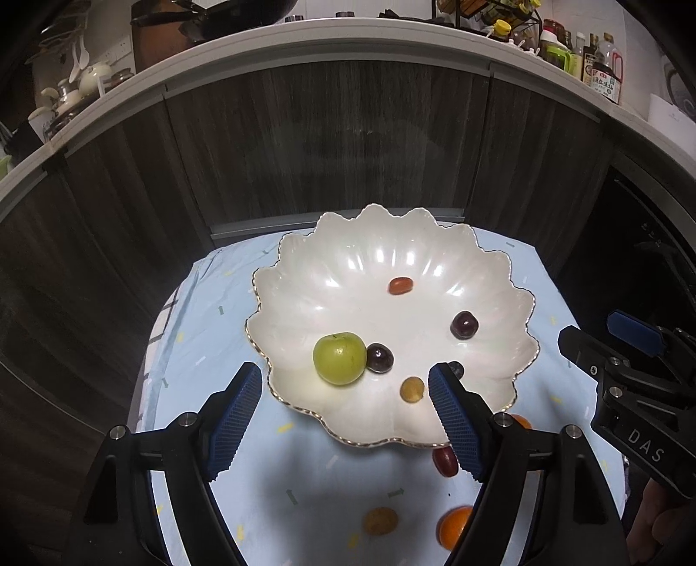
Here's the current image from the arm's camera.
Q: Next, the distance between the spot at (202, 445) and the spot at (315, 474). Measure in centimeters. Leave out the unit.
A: 17
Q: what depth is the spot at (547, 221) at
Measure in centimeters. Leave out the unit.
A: 55
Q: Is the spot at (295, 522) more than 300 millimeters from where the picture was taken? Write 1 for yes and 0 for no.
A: 0
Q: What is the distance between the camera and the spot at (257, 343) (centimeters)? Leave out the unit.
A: 21
